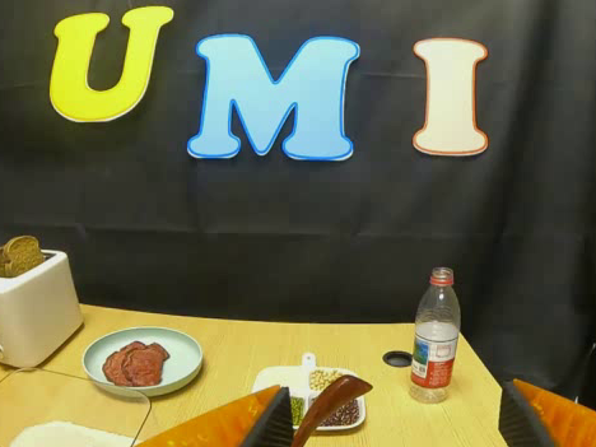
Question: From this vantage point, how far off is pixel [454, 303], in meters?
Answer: 0.498 meters

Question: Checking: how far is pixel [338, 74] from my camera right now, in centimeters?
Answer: 81.2 centimeters

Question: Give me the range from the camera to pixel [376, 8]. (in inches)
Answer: 31.1 inches

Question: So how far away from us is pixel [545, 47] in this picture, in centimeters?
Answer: 74.6 centimeters

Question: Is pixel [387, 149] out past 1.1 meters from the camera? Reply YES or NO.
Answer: NO

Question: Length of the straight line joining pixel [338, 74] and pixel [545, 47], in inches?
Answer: 19.9 inches

